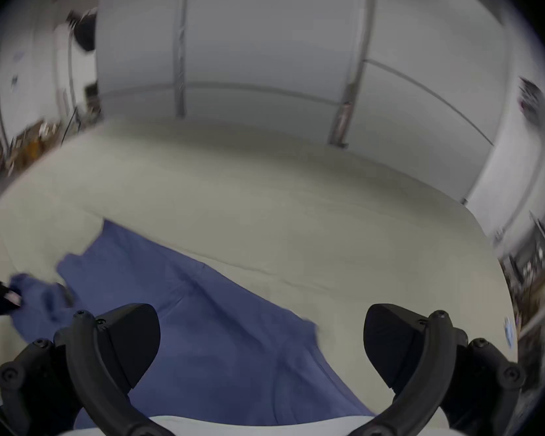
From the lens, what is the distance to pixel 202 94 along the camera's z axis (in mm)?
925

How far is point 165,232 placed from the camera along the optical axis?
229 millimetres

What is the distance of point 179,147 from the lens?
402 mm

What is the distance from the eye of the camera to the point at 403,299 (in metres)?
0.222

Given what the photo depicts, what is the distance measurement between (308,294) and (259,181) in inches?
8.91

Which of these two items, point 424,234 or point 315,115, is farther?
point 315,115

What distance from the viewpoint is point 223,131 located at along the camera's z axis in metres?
0.508

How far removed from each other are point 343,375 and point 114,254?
313mm

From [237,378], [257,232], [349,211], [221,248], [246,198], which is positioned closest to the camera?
[237,378]

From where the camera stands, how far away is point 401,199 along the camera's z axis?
0.431m

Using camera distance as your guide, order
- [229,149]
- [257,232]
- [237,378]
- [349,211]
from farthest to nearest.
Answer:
[229,149], [349,211], [257,232], [237,378]

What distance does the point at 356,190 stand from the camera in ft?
1.324

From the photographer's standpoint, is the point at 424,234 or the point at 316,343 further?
the point at 424,234

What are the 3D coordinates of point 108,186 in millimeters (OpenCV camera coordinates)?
(-314, -62, 265)

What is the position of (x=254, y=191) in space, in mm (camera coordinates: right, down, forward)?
(-31, -46, 326)

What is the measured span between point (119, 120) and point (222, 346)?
84.8cm

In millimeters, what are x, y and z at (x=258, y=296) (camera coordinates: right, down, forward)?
(-15, 87, 197)

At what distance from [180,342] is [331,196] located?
0.345 m

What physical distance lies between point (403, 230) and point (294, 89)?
2.932 feet

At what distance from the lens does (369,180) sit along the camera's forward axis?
461 millimetres

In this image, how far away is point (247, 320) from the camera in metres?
0.174

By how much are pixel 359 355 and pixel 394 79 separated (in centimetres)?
114.8
